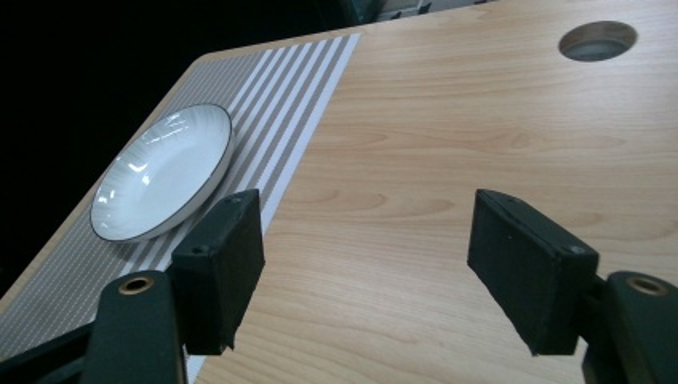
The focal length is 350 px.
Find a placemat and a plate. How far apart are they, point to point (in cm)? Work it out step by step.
Placemat: pixel (272, 85), depth ≈ 42.8 cm
Plate: pixel (165, 172), depth ≈ 41.5 cm
Gap across the image ≈ 16.6 cm
Depth gap = 42.8 - 41.5 = 1.3 cm
Straight-line distance = sqrt(gap across the image^2 + depth gap^2) = sqrt(16.6^2 + 1.3^2) = 16.7 cm
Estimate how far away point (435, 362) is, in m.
0.189
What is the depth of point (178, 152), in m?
0.421
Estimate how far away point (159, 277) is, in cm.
6.7
